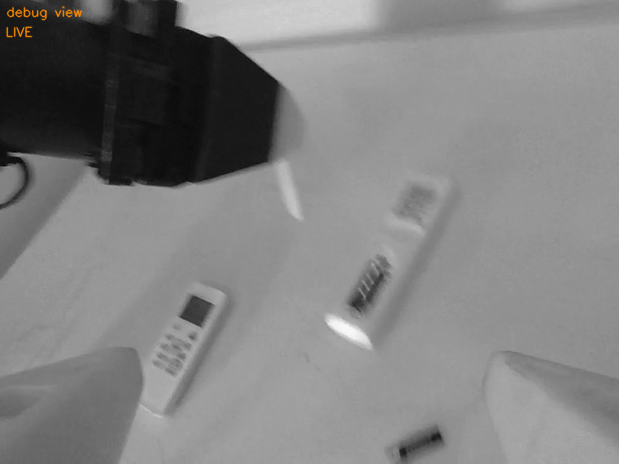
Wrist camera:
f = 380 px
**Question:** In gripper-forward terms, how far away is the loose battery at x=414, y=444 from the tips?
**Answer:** 106 mm

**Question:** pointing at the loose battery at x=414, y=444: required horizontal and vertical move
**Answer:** right 74 mm, down 186 mm

